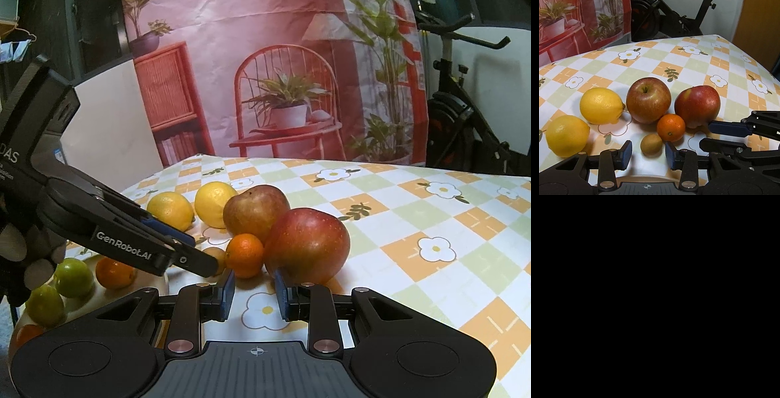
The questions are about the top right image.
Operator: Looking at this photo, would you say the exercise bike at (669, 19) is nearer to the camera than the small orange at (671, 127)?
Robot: Nope
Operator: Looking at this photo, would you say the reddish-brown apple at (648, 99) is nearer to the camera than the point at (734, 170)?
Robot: Nope
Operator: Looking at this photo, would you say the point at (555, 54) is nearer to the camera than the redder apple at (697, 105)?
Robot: Nope
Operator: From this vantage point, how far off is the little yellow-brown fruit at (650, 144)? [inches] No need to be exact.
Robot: The little yellow-brown fruit at (650, 144) sits about 6 inches away.
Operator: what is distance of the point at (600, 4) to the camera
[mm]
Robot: The camera is 743 millimetres from the point at (600, 4).
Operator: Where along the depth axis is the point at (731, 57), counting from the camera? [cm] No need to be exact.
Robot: Somewhere near 39 centimetres.
